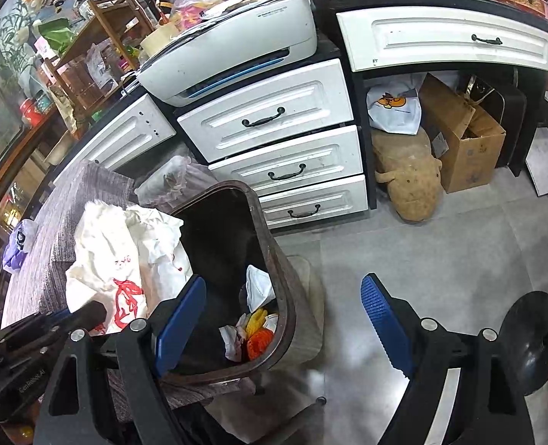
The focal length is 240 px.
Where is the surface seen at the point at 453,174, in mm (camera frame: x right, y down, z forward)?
(657, -174, 664)

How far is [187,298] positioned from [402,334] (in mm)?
87

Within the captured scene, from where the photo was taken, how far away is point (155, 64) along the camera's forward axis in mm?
382

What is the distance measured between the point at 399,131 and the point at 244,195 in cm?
61.1

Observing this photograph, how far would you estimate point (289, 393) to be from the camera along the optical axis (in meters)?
0.608

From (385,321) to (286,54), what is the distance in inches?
20.12

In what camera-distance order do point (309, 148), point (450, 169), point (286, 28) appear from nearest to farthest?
1. point (286, 28)
2. point (309, 148)
3. point (450, 169)

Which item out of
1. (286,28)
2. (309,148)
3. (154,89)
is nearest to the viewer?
(286,28)

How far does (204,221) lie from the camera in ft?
1.441

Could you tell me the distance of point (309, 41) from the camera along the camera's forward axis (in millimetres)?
373

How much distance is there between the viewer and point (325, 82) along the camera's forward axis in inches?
18.02

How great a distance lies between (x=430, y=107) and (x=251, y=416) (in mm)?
1276

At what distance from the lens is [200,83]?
456mm

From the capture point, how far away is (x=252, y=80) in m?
0.470

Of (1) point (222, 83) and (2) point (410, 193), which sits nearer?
(1) point (222, 83)

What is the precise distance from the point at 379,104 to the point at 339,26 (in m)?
0.388

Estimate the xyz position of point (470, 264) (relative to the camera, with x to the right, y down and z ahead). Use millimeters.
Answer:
(668, 150, 586)

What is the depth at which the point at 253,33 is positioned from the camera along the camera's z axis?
341mm

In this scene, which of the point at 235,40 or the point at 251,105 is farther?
the point at 251,105

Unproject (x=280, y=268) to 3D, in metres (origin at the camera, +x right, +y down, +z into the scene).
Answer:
(0.008, 0.054, 0.273)

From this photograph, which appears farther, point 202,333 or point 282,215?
point 282,215

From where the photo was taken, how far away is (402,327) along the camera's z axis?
0.228 feet

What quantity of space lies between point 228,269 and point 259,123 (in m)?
0.364
